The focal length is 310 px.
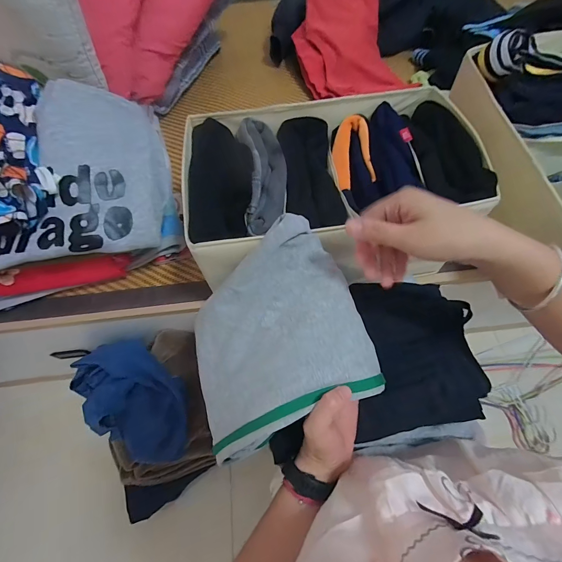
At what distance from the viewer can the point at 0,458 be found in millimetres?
838

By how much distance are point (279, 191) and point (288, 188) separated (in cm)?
1.5

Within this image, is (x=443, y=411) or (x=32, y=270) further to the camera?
(x=32, y=270)

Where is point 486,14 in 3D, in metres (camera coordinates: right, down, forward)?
(0.530, -0.687, 0.790)

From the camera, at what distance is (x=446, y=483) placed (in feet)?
0.779

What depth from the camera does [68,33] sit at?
0.490m

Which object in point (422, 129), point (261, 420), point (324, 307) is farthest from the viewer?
point (422, 129)

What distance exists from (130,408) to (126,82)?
649mm

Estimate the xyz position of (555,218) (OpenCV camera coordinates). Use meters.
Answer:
(0.351, -0.080, 0.391)

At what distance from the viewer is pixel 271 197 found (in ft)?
1.468

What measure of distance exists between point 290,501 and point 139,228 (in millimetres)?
404

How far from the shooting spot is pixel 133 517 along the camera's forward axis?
2.187 feet

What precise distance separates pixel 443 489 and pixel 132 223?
47.9 centimetres

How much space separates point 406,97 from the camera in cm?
49.5

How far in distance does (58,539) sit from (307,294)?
1.200 meters

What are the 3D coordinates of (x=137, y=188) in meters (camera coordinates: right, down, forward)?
(-0.217, -0.140, 0.462)

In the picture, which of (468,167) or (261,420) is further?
(468,167)

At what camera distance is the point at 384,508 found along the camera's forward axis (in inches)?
8.65

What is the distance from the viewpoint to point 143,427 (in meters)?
0.548

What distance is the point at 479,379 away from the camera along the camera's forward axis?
1.181 feet

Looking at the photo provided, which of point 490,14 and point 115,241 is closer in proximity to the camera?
point 115,241

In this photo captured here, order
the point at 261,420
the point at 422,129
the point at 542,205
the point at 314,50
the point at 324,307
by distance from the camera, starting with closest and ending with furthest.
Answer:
the point at 261,420 < the point at 324,307 < the point at 542,205 < the point at 422,129 < the point at 314,50

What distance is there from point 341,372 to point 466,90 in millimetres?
539
